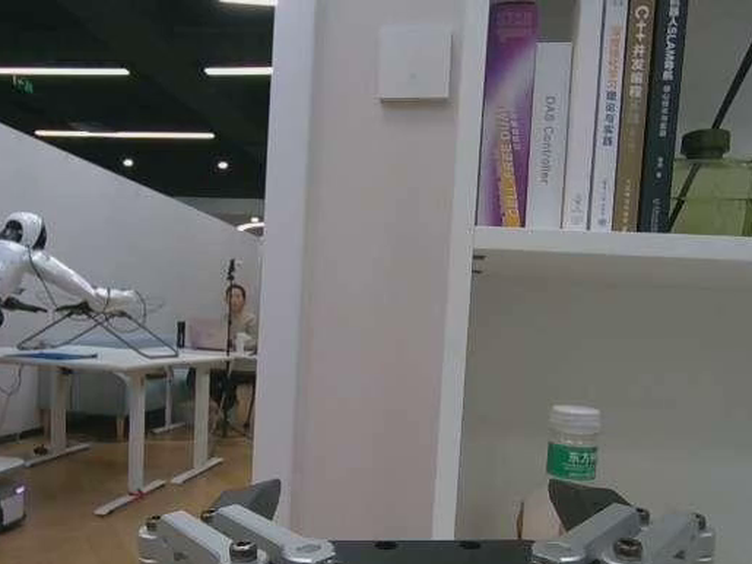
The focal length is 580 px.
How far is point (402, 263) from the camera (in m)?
0.713
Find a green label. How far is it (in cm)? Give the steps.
Location: (567, 460)
Opposite edges: (548, 460), (596, 465)
Apparent size = sqrt((596 - 548)**2 + (465 - 460)**2) = 48 px
Actual size ~ 3.9 cm
Distance from the camera = focal length * actual size / apparent size = 580 * 3.9 / 48 = 47.1 cm
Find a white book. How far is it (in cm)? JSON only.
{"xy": [609, 57], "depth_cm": 47.9}
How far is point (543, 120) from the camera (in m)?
0.496
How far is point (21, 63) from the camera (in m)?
6.046
